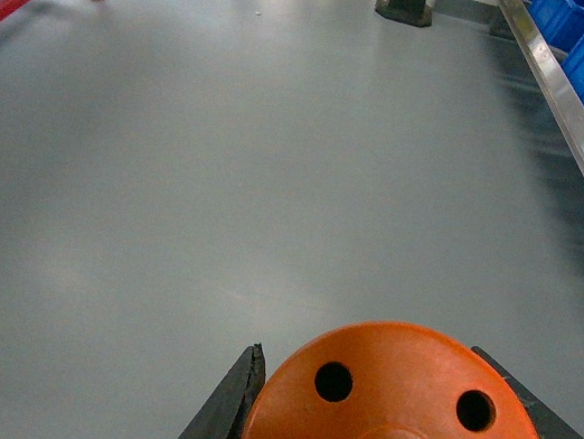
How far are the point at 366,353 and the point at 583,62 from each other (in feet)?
6.24

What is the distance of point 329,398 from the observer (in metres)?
0.07

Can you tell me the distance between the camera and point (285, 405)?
6.5cm

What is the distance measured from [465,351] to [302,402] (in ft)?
0.09

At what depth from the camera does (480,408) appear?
0.07 m

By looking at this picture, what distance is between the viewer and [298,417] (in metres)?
0.06

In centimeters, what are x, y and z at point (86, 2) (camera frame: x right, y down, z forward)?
(-94.7, -100.2, 216.0)

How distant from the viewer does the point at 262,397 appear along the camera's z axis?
0.220 feet

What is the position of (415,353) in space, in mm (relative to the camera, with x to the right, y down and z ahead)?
(19, 21, 68)

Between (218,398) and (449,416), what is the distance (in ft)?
0.12

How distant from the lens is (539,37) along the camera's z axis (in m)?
1.82

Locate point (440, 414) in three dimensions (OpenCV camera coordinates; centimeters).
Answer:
(2.2, 2.9, 6.4)

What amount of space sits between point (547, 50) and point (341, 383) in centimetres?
207.1

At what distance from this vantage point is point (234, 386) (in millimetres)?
76

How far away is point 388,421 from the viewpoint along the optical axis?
6.5 cm

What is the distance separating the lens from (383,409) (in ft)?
0.21
